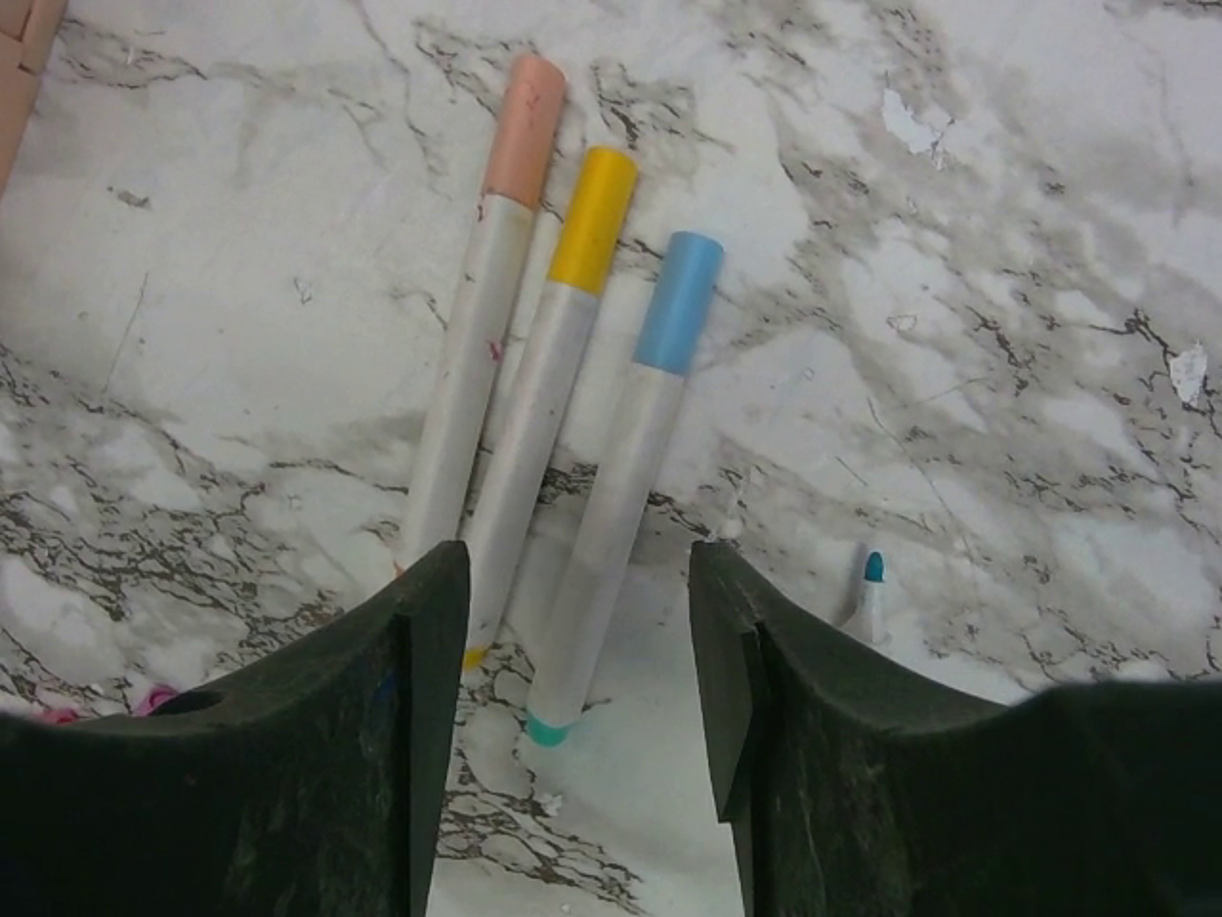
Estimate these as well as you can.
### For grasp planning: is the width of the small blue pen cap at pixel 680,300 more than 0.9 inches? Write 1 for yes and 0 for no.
0

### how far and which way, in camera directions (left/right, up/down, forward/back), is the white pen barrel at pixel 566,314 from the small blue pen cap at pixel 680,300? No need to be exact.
1 inch left, 0 inches down, 0 inches forward

